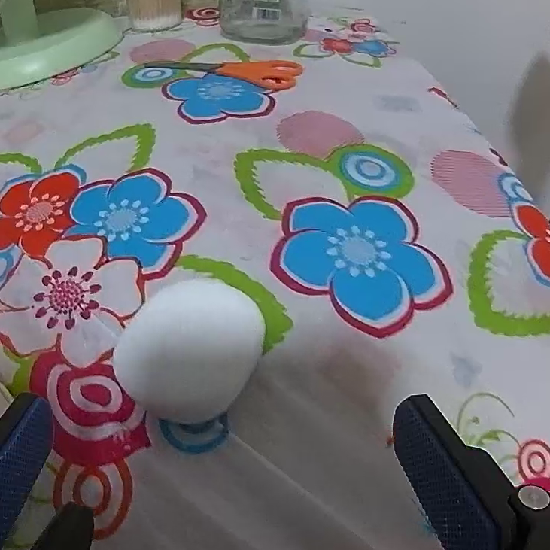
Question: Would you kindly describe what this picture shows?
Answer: A smooth, rounded white object sits on a table with a colourful floral cloth, with orange-handled scissors, a glass container and a light green base farther back, and dark gripper fingers at the lower edges.

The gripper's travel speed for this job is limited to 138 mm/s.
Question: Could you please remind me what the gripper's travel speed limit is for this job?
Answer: The travel speed limit is 138 mm/s.

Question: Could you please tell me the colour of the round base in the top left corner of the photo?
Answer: The round base is light green.

Question: I'd like to know the width of the white oval box at pixel <189, 345>. In cm, please. Digits only.
Answer: 4.6

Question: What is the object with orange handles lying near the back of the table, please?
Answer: A pair of scissors.

